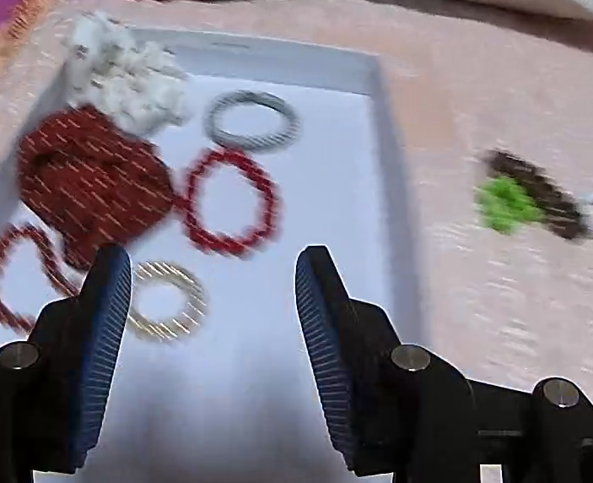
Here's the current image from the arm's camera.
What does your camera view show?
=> It shows a pair of black gripper jaws over a shallow white tray holding bracelet-like rings, a bunched dark red item and a bunched white item, all on a pinkish cloth.
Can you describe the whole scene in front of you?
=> A shallow white tray sits on a pale pink textured cloth and holds several ring-shaped items that look like bracelets in red, gold and silvery grey, along with bunched-up dark red and white items. To the right of the tray, a bright green item and a dark brown one lie on the cloth. My black gripper jaws reach in from the bottom of the view, and the picture is slightly blurred.
Need the farther of the point at x=72, y=248 and the point at x=469, y=269 from the camera.
=> The point at x=469, y=269
Depth estimate for the point at x=331, y=225, please.
=> 283 millimetres
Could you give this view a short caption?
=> An open gripper above a white tray of colourful bracelet-like rings.
what's the real distance the shallow tray seen at x=302, y=84 to the point at x=266, y=21
=> 94 millimetres
Please tell me the depth of the shallow tray seen at x=302, y=84 as seen from the camera.
=> 355 millimetres
